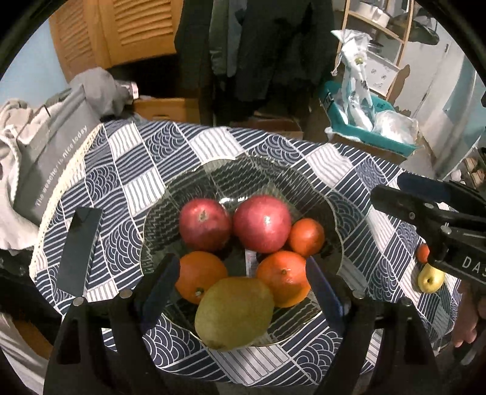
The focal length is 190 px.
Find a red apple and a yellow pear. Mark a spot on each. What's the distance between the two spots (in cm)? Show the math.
Red apple: pixel (262, 222), depth ~ 19.3 cm
Yellow pear: pixel (235, 311), depth ~ 13.4 cm
Offset in the image plane ~ 7.3 cm
Depth offset = 19.3 - 13.4 = 5.9 cm
Total distance = sqrt(offset in the image plane**2 + depth offset**2) = sqrt(7.3**2 + 5.9**2) = 9.4 cm
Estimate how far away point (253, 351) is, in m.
0.173
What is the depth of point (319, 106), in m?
0.516
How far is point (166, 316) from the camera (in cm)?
15.9
